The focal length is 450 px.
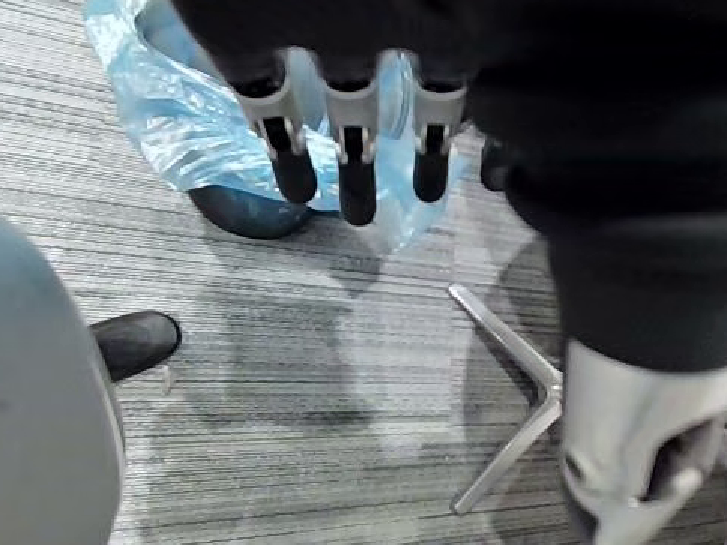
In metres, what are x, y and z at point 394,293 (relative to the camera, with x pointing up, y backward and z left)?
(-0.031, -0.650, -0.046)

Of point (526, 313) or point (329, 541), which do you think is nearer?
point (329, 541)

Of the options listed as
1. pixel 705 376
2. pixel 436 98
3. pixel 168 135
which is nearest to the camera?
pixel 705 376

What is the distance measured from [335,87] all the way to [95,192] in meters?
0.510

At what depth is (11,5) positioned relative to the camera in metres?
0.556

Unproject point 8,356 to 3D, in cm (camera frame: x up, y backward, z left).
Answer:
(-3.2, -18.1, 13.2)

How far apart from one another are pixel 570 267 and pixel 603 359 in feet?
0.051

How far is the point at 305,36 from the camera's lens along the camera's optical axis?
7.1cm

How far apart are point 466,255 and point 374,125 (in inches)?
22.54

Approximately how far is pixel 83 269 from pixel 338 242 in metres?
0.295

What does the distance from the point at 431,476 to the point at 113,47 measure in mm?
585

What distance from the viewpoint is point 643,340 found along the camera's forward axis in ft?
0.197

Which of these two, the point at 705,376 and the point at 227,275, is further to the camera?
the point at 227,275

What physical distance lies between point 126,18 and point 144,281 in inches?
12.30

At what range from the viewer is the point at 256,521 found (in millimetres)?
539

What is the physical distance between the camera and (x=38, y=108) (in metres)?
0.544

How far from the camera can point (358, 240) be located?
647 millimetres

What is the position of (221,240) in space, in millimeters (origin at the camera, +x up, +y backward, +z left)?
(38, -585, 173)

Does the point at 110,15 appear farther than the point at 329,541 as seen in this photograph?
No

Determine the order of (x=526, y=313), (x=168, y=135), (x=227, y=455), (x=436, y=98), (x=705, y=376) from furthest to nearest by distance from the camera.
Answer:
(x=526, y=313) → (x=227, y=455) → (x=168, y=135) → (x=436, y=98) → (x=705, y=376)

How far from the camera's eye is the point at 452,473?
630mm

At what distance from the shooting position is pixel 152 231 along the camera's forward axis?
1.836 feet

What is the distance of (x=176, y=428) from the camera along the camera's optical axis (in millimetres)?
531
